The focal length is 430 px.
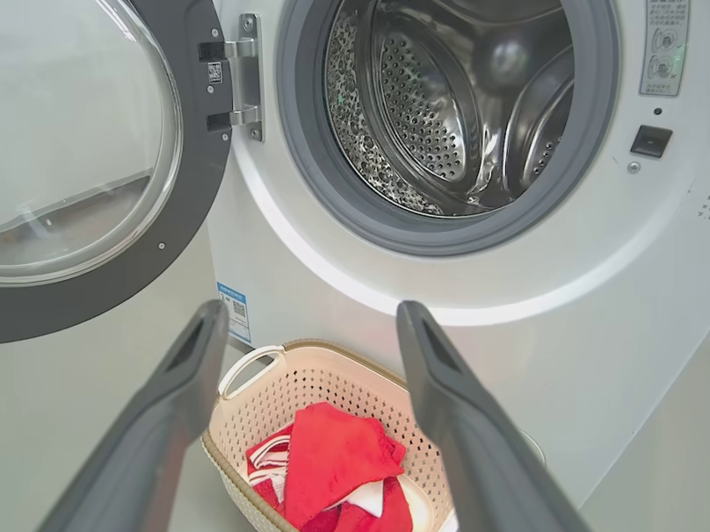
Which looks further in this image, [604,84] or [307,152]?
[307,152]

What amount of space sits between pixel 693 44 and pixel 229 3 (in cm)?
38.9

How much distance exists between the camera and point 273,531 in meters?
0.396

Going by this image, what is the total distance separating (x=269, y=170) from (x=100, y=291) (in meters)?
0.238

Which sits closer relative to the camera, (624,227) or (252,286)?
(624,227)

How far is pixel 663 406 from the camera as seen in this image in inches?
28.83

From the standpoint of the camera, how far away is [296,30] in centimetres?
42.3

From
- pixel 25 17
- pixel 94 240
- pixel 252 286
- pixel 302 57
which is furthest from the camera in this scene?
pixel 252 286

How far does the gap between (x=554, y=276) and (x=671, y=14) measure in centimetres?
20.8

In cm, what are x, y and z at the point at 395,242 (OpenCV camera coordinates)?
(4.3, -2.5, 48.4)

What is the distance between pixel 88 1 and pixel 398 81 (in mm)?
530

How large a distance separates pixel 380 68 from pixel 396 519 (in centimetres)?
66.4

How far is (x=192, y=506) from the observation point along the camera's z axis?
0.497 meters

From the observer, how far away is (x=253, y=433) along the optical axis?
1.769 ft

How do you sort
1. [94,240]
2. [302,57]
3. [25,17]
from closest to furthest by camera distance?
[25,17], [94,240], [302,57]

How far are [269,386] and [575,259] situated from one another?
0.366m

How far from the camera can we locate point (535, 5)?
1.927ft

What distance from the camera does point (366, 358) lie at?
554mm

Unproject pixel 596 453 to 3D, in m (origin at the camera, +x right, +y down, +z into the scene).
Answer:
(0.241, 0.190, 0.464)

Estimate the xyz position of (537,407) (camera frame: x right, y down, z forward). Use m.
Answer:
(0.186, 0.147, 0.472)

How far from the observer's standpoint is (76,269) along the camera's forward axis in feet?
1.106

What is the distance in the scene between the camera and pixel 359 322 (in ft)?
1.772

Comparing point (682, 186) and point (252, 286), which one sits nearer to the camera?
point (682, 186)
